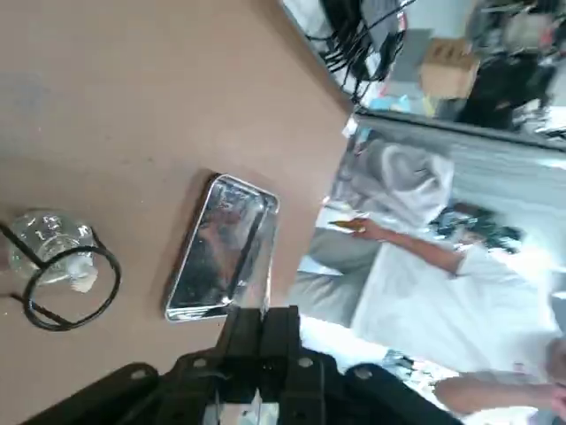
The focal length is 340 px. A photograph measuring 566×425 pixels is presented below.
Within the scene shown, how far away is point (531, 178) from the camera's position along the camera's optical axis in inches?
196.31

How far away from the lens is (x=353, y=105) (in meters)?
0.889

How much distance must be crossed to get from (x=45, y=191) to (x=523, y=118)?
18.067 ft

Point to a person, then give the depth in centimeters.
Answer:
[441,300], 115.2 centimeters

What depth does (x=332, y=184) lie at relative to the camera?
3.069 feet

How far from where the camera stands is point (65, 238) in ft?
1.291

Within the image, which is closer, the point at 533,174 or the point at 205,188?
the point at 205,188

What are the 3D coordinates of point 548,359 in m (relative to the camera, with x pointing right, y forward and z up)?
(0.783, 1.011, -0.426)

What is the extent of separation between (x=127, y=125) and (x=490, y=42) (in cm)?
573.1

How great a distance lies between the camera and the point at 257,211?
69.6 cm

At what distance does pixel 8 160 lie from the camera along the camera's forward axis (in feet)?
1.102

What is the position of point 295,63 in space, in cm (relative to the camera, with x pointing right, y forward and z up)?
(1.9, 64.8, 29.0)

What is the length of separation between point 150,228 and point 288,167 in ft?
1.109

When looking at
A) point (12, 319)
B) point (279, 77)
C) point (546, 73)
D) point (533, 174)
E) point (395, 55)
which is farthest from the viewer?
point (533, 174)

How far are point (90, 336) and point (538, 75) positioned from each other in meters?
5.680

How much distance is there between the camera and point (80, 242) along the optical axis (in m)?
0.405

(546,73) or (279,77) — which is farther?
(546,73)

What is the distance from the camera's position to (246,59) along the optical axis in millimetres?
546
